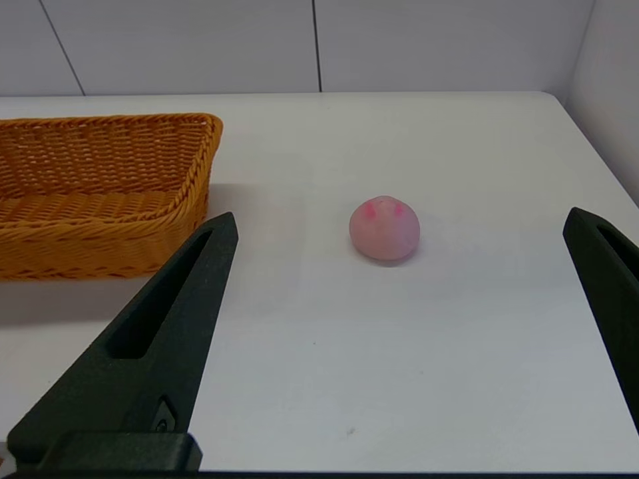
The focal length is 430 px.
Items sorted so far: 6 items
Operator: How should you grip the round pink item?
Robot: Gently, around its sides
Operator: Nearer to camera: the basket seen at (66, 193), or the peach seen at (385, 231)? Use a full sentence.
Robot: The nearer to the camera, of the basket seen at (66, 193) and the peach seen at (385, 231), is the peach.
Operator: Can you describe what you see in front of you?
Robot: I see a white tabletop with a pink, rounded object that looks like a peach near the middle. A brown woven basket sits on the left, and grey panels stand behind and to the right of the table. Two dark gripper fingers reach in from the sides.
Operator: What depth does the camera see the point at (340, 161) at? (in inches) Answer in a sentence.
Robot: The distance between the camera and the point at (340, 161) comes out to 21.6 inches.
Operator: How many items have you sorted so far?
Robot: I have sorted 6 items so far.
Operator: depth of the point at (180, 414)
(in inches) Use a full sentence.
Robot: The estimated depth of the point at (180, 414) from the camera is 3.4 inches.
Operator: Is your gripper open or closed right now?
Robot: Open
